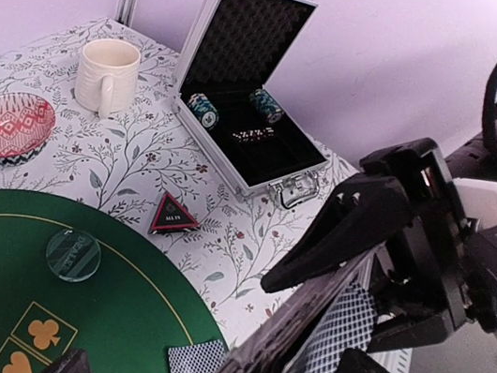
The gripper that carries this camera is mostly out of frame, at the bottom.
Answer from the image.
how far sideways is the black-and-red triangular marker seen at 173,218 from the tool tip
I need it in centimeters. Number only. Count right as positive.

-5.0

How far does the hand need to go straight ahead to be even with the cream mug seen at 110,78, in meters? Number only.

0.375

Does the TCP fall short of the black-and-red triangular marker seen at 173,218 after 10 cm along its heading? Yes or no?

Yes

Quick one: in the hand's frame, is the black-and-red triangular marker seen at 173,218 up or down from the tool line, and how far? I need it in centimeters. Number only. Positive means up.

-9.1

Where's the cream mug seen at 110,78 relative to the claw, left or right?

left

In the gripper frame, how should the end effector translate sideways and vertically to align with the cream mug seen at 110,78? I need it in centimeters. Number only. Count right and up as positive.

-14.3, 7.6

